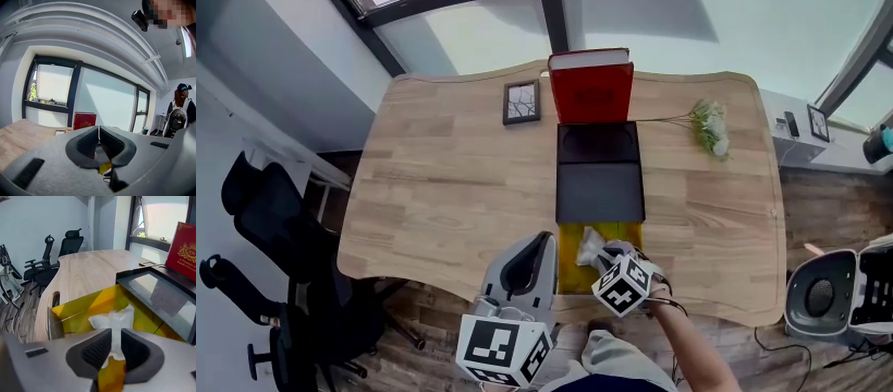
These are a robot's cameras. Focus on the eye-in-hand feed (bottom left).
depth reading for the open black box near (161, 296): 12 centimetres.
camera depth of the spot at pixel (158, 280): 16 centimetres.
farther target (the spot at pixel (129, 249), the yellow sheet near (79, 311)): The spot at pixel (129, 249).
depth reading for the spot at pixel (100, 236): 134 centimetres.
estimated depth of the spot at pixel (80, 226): 137 centimetres.
